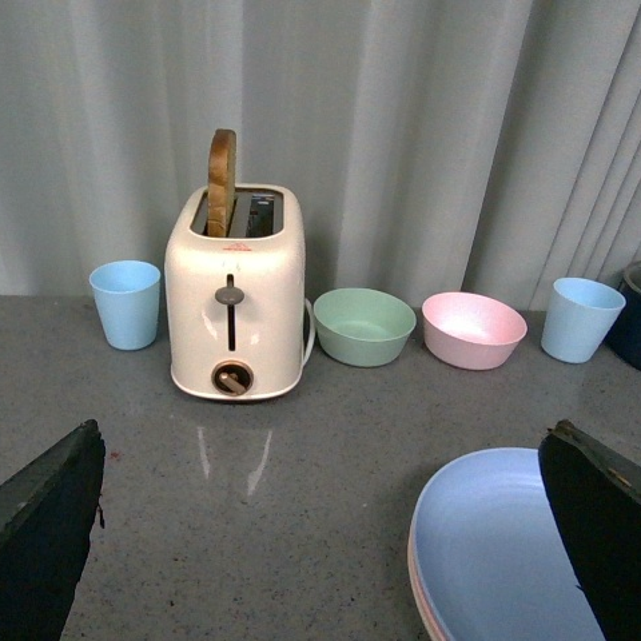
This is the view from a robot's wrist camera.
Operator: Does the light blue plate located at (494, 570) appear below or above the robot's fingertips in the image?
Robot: The light blue plate located at (494, 570) appears below the robot's fingertips in the image.
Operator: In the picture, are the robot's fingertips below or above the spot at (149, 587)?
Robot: The robot's fingertips appear above the spot at (149, 587) in the picture.
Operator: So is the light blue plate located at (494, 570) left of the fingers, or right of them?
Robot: Easy: right.
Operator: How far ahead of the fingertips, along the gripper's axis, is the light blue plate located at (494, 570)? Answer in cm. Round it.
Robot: Still 17 cm.
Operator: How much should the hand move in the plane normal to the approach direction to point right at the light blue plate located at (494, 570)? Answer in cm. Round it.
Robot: Go 15 cm to the right and 27 cm down.
